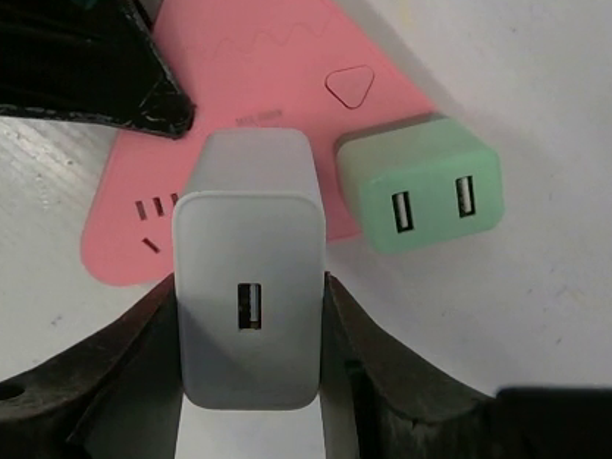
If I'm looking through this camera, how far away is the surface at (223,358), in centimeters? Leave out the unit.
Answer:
12.5
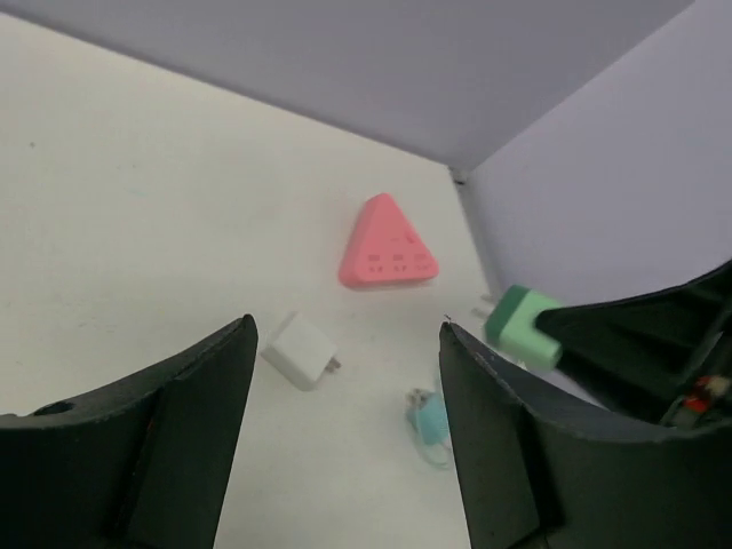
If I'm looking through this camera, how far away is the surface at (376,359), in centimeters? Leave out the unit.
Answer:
52.7
